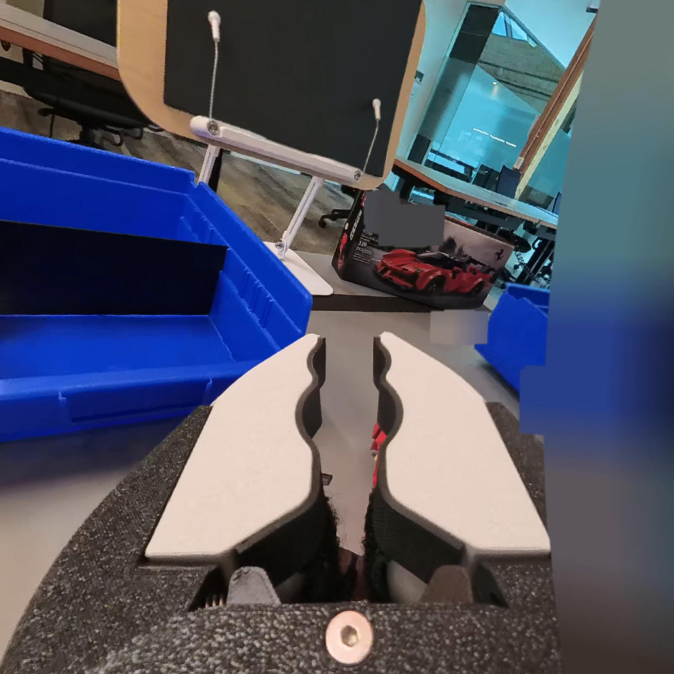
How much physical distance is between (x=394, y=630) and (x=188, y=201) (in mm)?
473

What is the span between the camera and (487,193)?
3.321 m

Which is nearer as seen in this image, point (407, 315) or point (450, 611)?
point (450, 611)

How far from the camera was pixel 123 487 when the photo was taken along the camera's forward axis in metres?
0.075

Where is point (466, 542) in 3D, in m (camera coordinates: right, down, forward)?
(0.021, 0.034, 0.061)

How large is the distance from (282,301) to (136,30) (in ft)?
0.894

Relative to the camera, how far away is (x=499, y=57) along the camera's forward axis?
16.753ft

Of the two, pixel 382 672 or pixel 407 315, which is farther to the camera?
pixel 407 315

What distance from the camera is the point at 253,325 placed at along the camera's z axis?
32.8cm

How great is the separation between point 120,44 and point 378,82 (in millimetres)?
288

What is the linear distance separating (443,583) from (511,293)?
1.738ft

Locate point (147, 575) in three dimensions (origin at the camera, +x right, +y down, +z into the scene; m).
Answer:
(-0.029, 0.037, 0.059)

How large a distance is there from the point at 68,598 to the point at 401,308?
0.604 metres

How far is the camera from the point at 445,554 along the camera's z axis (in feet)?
0.204

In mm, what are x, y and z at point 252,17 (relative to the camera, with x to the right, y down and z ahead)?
(-79, -301, 403)

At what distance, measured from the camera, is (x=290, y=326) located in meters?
0.290

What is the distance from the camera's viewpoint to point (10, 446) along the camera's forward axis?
227 mm

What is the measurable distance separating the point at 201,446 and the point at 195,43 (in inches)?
16.89

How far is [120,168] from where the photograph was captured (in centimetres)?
41.5

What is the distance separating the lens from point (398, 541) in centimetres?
7.0
